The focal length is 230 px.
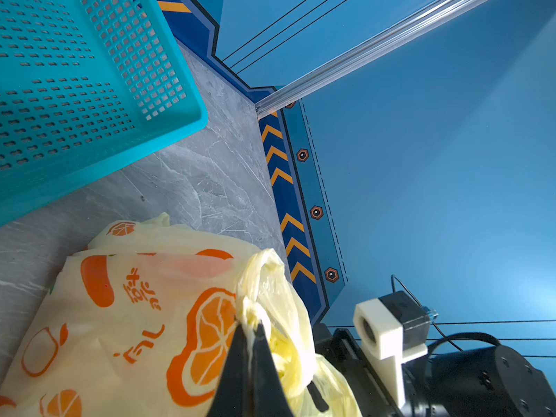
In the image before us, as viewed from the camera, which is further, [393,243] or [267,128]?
[267,128]

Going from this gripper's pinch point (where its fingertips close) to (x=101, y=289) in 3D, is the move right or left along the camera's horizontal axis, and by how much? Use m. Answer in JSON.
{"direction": "left", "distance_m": 0.130}

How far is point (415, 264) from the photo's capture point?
28.09 inches

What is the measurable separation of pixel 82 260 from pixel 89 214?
8.9 centimetres

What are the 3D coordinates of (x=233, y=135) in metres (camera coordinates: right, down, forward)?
(-0.127, -0.191, 0.632)

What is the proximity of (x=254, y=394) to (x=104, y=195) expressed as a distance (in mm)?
314

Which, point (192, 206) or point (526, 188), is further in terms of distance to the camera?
point (526, 188)

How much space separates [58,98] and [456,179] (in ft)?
2.799

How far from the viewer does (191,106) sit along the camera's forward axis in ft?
1.116

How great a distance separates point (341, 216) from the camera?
0.791m

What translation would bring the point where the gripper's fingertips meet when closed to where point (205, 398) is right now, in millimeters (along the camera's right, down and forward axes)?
(-26, 43, 23)

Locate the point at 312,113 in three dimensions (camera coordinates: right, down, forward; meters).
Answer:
(0.115, -0.311, 0.832)

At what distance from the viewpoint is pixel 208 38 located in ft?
1.833

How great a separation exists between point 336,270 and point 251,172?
40.6 cm

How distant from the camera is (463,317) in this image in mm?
674

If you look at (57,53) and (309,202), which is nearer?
(57,53)

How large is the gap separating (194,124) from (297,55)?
53.9 centimetres

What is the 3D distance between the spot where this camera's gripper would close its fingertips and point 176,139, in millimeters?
249

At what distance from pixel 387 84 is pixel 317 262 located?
1.853 feet

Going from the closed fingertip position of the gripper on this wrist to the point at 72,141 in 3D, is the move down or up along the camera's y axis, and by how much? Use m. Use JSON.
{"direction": "up", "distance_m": 0.124}

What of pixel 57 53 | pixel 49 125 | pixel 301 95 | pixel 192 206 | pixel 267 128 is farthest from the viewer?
pixel 267 128

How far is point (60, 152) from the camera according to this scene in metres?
0.239

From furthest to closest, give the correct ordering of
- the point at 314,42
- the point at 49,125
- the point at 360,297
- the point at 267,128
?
the point at 267,128, the point at 360,297, the point at 314,42, the point at 49,125

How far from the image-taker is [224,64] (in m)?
0.650

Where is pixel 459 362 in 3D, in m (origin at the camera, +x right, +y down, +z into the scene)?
(0.176, 0.141, 0.255)

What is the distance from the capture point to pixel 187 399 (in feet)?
0.395

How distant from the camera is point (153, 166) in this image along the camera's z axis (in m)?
0.362
